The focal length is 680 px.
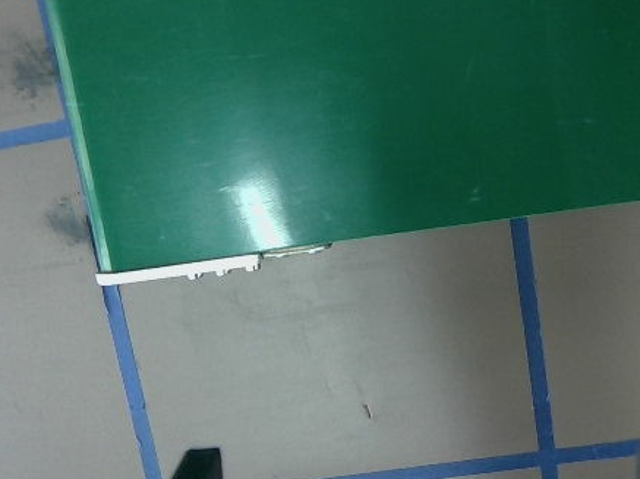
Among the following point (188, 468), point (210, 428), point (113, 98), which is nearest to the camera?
point (188, 468)

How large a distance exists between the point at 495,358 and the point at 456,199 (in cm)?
13.1

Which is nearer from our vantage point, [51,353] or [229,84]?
[229,84]

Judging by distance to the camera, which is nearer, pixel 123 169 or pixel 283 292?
pixel 123 169

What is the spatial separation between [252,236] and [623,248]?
0.685 feet

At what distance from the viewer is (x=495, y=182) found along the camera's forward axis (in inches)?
11.86

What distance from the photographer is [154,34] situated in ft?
1.015

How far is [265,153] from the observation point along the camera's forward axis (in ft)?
1.029

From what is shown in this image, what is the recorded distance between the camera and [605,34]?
284 millimetres

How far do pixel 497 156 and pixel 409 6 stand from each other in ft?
0.253

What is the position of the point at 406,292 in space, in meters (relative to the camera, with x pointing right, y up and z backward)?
(0.050, -0.031, -0.392)

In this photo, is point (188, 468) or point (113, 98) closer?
point (188, 468)

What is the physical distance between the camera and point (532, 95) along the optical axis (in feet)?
0.961

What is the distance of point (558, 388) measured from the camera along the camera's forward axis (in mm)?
392

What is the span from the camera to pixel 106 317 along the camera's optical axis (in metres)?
0.417

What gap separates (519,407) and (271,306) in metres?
0.158

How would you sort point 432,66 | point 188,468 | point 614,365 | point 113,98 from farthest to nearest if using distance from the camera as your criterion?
1. point 614,365
2. point 113,98
3. point 432,66
4. point 188,468

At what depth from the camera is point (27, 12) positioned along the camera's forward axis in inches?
15.19

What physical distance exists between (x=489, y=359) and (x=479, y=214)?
12.4cm

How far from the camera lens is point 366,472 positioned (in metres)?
0.417

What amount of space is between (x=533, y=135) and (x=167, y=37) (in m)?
0.171

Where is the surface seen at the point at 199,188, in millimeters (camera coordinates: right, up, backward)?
(-56, 24, -321)

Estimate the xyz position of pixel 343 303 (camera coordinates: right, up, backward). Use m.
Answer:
(0.014, -0.038, -0.398)
